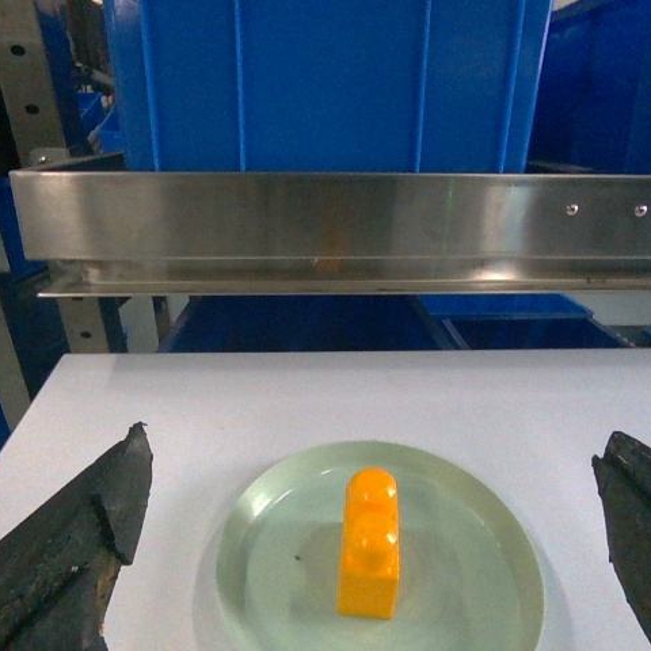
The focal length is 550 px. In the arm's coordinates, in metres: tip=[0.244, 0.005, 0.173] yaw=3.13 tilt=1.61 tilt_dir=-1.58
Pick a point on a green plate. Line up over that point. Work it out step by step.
Green plate: at (487, 597)
Spot straight below the gripper: below the picture
Gap right in the picture ≈ 0.087 m
Gap up in the picture ≈ 0.121 m
Picture right, in the arm's axes = (cos(yaw), sin(yaw)) = (cos(3.13), sin(3.13)) = (-1.000, 0.012)
Picture up, in the arm's axes = (-sin(yaw), cos(yaw)) = (-0.012, -1.000)
Move = gap right * picture right + gap up * picture up = 0.087 * (-1.000, 0.012) + 0.121 * (-0.012, -1.000) = (-0.088, -0.120) m
Target = tip + move = (0.244, 0.005) + (-0.088, -0.120) = (0.156, -0.115) m
Distance to move = sqrt((-0.088)^2 + (-0.120)^2) = 0.149 m
Lined up before the move (within 0.02 m)? 0.149 >= 0.02, so no
